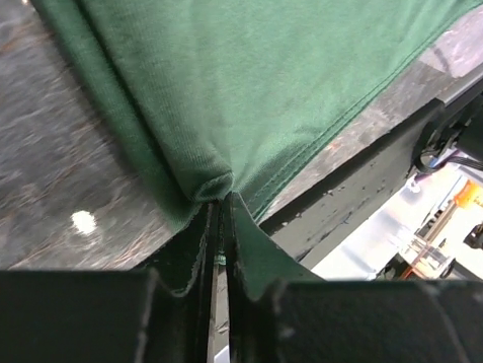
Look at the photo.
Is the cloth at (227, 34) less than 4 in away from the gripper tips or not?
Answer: Yes.
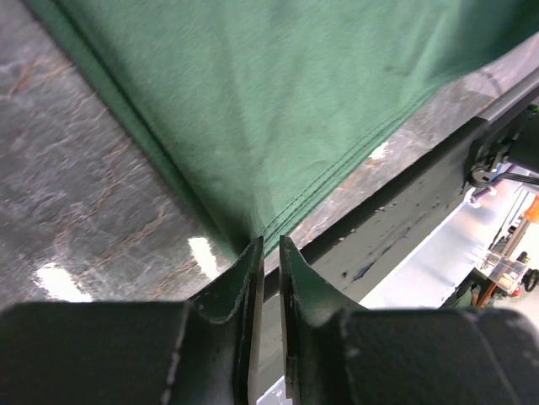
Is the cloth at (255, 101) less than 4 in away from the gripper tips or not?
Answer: Yes.
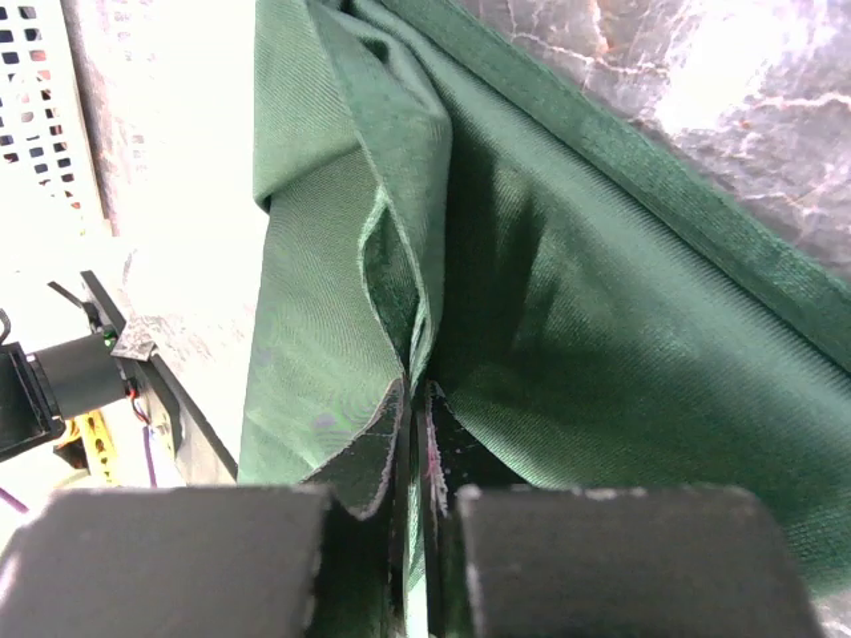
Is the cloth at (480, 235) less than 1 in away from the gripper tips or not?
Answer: No.
